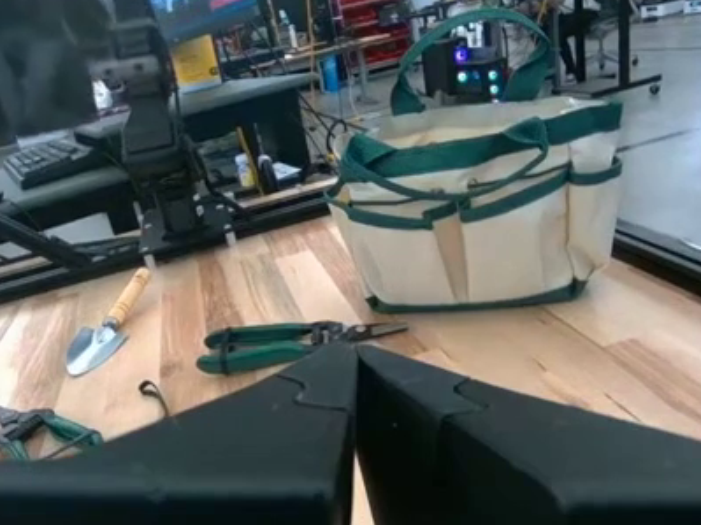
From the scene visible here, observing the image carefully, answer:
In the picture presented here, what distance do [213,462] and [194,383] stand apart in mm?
421

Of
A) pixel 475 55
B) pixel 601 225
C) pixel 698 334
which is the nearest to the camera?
pixel 698 334

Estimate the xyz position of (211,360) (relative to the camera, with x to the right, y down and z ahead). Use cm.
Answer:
(-11.2, 7.9, 44.8)

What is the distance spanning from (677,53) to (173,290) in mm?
6177

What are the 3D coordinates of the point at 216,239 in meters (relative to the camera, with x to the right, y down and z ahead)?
(-0.174, -0.029, 0.725)

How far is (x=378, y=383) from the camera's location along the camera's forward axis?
82mm

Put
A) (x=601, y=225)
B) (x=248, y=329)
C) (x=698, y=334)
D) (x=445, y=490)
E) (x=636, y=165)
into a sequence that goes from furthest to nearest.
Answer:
(x=636, y=165), (x=248, y=329), (x=601, y=225), (x=698, y=334), (x=445, y=490)

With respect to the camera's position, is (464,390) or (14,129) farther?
(14,129)

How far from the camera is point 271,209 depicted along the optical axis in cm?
78.3

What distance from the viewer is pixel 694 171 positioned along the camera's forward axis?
303.0cm

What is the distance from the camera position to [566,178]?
0.42 metres

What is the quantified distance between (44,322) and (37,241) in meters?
0.13

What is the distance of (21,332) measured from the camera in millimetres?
588

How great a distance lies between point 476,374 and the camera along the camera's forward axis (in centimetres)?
39.4

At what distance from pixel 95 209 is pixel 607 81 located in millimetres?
4658

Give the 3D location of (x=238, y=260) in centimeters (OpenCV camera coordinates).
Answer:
(-13.5, -0.2, 66.8)

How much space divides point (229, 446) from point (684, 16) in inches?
260.34

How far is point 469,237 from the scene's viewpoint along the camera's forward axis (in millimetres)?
436

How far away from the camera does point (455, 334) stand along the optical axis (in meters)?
0.45

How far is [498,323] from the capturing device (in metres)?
0.45

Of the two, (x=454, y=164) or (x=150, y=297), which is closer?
(x=454, y=164)

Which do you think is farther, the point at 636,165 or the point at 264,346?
the point at 636,165

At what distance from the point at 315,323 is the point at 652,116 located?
4.22 metres
